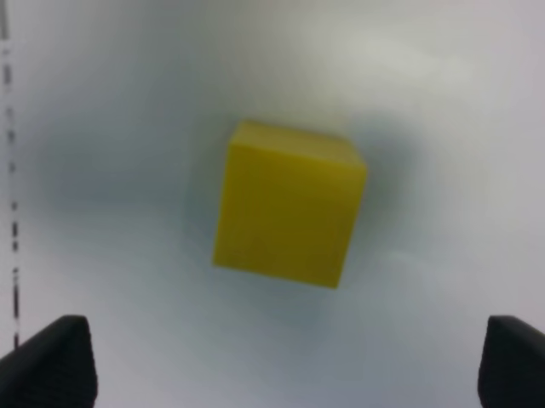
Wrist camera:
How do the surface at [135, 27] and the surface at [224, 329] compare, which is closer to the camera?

surface at [135, 27]

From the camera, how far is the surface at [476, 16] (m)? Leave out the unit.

0.164

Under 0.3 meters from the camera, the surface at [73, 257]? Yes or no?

yes

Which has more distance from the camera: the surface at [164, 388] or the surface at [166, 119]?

surface at [164, 388]

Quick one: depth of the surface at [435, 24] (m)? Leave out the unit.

0.165

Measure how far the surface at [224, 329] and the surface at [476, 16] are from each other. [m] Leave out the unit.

0.142

